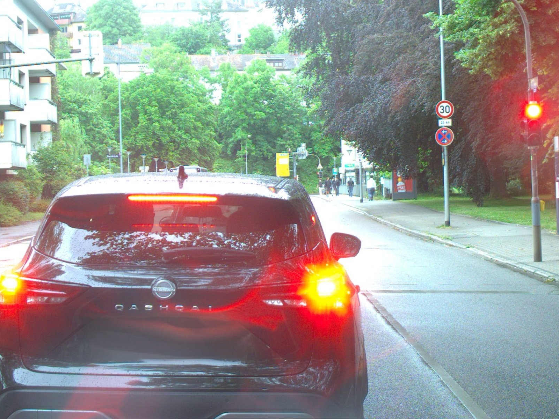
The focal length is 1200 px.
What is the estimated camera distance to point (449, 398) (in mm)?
8968

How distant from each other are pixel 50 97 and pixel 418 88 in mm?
25523

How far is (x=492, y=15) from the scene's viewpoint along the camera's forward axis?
108ft

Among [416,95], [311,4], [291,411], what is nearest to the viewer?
[291,411]

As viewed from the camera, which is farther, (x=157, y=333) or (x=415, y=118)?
(x=415, y=118)

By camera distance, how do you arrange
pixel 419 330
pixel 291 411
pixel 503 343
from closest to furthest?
pixel 291 411 → pixel 503 343 → pixel 419 330

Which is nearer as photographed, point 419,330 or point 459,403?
point 459,403

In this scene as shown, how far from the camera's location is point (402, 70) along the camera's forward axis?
55680 millimetres

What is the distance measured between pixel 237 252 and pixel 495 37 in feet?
90.3

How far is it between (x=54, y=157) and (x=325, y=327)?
6050 centimetres

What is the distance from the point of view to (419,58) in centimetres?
4743

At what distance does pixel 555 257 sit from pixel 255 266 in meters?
20.2

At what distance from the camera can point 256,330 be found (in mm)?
5125

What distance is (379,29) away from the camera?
56983mm

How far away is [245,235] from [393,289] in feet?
43.3

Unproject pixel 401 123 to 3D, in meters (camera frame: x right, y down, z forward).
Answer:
(5.92, -4.17, 58.07)

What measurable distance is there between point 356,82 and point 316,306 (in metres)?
53.3

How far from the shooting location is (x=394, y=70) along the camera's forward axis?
55.7 meters

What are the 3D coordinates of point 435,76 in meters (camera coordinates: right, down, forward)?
(5.80, -4.93, 44.68)

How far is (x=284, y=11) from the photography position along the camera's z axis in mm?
63985

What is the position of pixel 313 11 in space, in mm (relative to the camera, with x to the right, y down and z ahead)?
(1831, -10418, 63395)

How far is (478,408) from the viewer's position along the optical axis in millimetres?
8466

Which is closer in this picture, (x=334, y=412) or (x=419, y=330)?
(x=334, y=412)
